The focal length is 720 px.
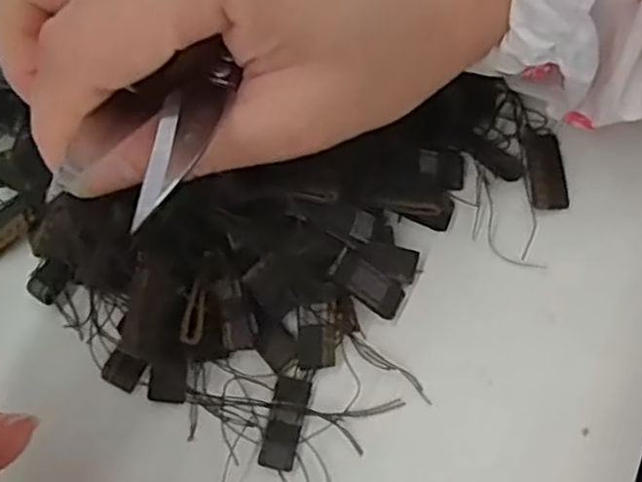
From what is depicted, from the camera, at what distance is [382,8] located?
14.2 cm

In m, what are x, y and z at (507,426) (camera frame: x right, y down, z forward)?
(0.050, 0.050, 0.192)

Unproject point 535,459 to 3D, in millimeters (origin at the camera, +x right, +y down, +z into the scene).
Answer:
(57, 58, 191)

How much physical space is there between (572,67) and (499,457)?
0.332 feet

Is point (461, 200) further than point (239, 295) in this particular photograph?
Yes

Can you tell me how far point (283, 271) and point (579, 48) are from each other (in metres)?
0.09

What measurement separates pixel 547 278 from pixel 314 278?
0.222ft

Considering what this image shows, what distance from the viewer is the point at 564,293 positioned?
0.666 feet

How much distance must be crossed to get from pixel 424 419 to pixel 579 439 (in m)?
0.04

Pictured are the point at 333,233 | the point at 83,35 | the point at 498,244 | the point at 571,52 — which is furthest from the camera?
the point at 498,244

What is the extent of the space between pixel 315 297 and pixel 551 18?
89 millimetres

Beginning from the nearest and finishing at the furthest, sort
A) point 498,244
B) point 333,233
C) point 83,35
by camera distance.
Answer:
point 83,35 < point 333,233 < point 498,244

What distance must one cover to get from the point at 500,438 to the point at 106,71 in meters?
0.13

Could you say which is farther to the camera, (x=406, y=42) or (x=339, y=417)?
(x=339, y=417)

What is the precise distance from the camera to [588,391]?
7.72 inches

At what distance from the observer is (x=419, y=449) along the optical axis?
192 mm

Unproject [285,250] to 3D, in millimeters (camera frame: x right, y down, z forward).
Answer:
(-9, 2, 186)

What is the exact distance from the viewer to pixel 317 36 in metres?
0.14

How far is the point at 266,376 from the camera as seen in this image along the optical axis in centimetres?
19.4

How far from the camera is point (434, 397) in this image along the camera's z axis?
194 millimetres

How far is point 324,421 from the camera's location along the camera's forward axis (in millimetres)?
190

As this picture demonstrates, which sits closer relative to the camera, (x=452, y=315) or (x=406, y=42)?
(x=406, y=42)

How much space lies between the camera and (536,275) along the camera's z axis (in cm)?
20.4
